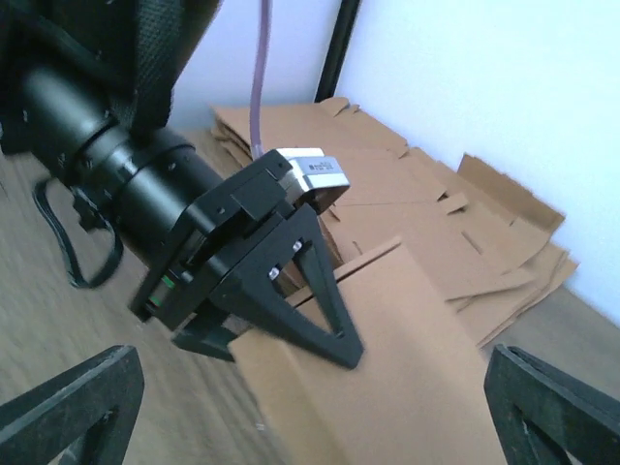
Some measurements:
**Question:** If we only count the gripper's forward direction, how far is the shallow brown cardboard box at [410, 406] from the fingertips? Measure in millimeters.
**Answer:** About 60 millimeters, forward only.

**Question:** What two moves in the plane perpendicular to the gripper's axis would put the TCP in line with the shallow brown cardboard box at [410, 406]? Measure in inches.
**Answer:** Shift 1.9 inches to the right and 3.3 inches down.

